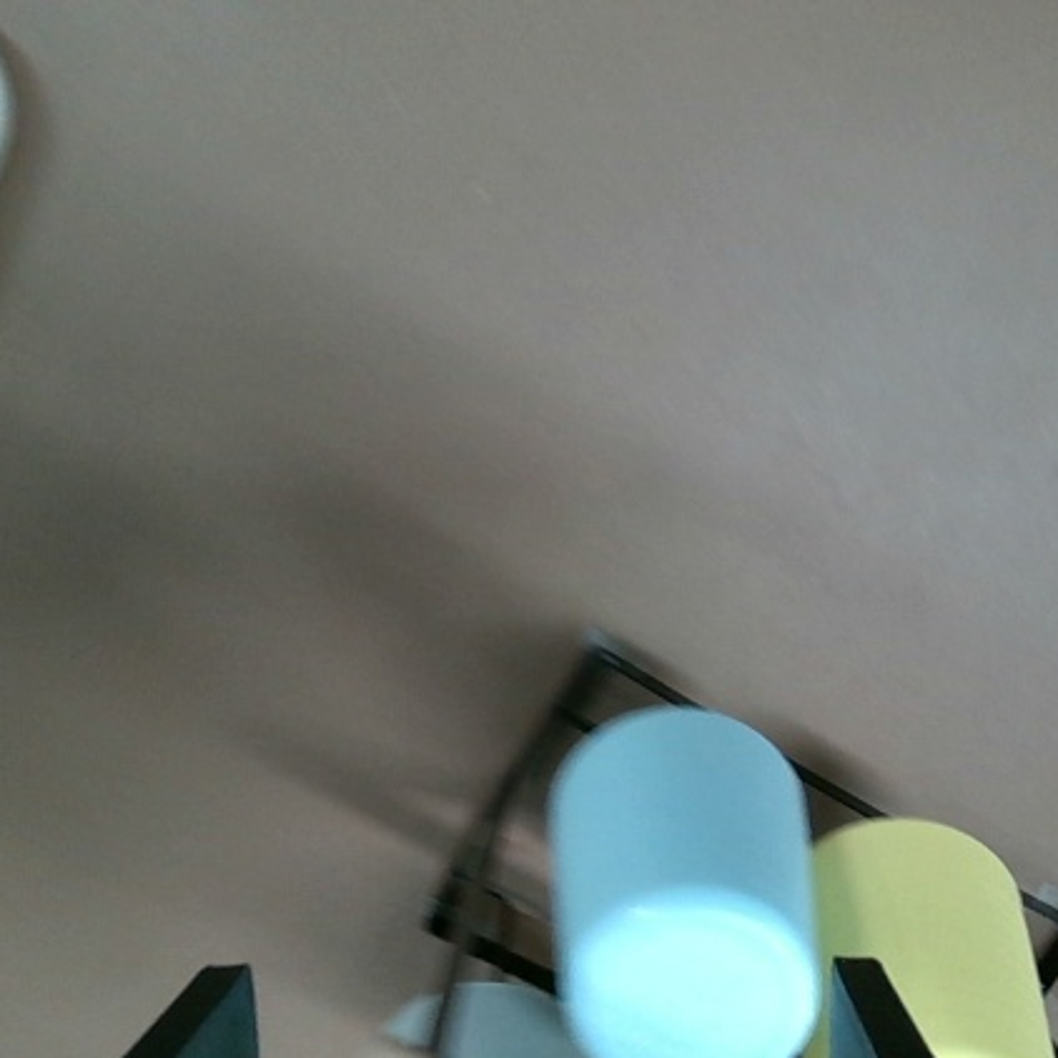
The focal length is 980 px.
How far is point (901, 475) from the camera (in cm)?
34.9
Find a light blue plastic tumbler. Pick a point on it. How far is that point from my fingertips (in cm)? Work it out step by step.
Where the fingertips would meet: at (548, 980), depth ~ 16.4 cm
Light blue plastic tumbler: at (688, 971), depth ~ 22.0 cm
Ahead = object depth - fingertip depth = 22.0 - 16.4 = 5.6 cm
Right of the fingertips ~ 2.8 cm
Down from the fingertips ~ 1.9 cm
Distance = sqrt(ahead**2 + right**2 + down**2) = sqrt(5.6**2 + 2.8**2 + 1.9**2) = 6.5 cm
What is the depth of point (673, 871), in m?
0.22
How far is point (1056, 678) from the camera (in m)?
0.37
